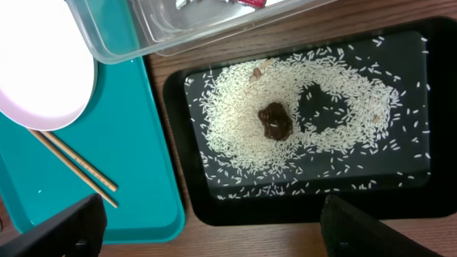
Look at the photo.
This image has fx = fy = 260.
The black tray at 433,195 left of the gripper? Answer in JSON.
=> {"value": false}
Check: the round pinkish-white plate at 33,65 lies to the left of the end effector? Answer in JSON.
=> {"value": true}
How far must you still advance to be level with the black tray at 433,195 in cm? Answer in JSON.
=> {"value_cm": 14.3}
What is the forward (approach-axis) distance from the jaw tips to the round pinkish-white plate in cm? Answer in JSON.
=> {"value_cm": 26.6}
